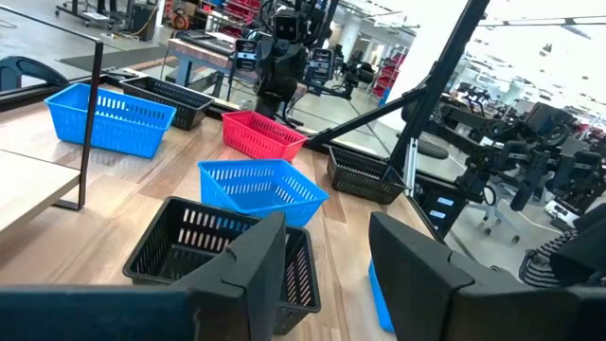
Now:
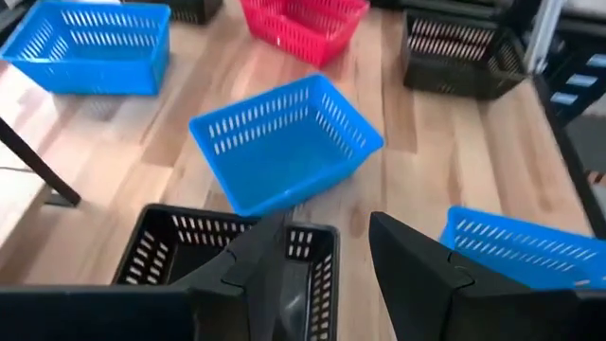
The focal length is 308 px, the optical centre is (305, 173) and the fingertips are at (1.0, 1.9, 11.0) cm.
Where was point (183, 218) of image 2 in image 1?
[194, 212]
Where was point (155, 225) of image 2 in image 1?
[170, 215]
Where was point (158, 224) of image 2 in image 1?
[171, 216]
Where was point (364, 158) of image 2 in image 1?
[314, 211]
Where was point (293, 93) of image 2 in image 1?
[264, 169]
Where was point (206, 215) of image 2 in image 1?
[215, 210]
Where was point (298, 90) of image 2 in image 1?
[267, 168]
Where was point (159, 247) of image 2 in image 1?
[164, 239]
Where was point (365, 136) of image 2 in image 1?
[316, 196]
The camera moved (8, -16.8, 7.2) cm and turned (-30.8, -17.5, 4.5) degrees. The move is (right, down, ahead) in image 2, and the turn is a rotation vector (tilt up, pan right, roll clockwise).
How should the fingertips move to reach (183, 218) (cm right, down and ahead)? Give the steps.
In image 1: (194, 212)
Lens distortion: small
Corrected for the turn = (194, 212) rotated by (30.8, 17.5, -4.5) degrees = (287, 46)
Disparity in y = 46 - 218 = -172 px
Pixels from centre = 46 - 173 = -127 px
Depth = (focal length * move down - pixels from centre * move ahead) / disparity = (308 * (-16.8) - (-127) * 7.2) / (-172) = (-5174.4 - (-914.4)) / (-172) = -4260 / (-172) = 24.8 cm
Right of the camera = (x - centre x) * depth / focal length = (183 - 305) * 24.8 / 308 = -9.8 cm
Down from the camera = (y - centre y) * depth / focal length = (218 - 173) * 24.8 / 308 = 3.6 cm
From the fingertips = (right, down, depth) - fingertips = (-9.8, 3.6, 24.8) - (1.0, 1.9, 11.0) = (-10.8, 1.7, 13.8) cm
Between the fingers? no
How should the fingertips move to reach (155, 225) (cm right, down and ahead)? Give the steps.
In image 1: (170, 215)
Lens distortion: small
Corrected for the turn = (170, 215) rotated by (30.8, 17.5, -4.5) degrees = (265, 52)
Disparity in y = 52 - 225 = -173 px
Pixels from centre = 52 - 173 = -121 px
Depth = (focal length * move down - pixels from centre * move ahead) / disparity = (308 * (-16.8) - (-121) * 7.2) / (-173) = (-5174.4 - (-871.2)) / (-173) = -4303.2 / (-173) = 24.9 cm
Right of the camera = (x - centre x) * depth / focal length = (155 - 305) * 24.9 / 308 = -12.1 cm
Down from the camera = (y - centre y) * depth / focal length = (225 - 173) * 24.9 / 308 = 4.2 cm
From the fingertips = (right, down, depth) - fingertips = (-12.1, 4.2, 24.9) - (1.0, 1.9, 11.0) = (-13.1, 2.3, 13.9) cm
Between the fingers? no
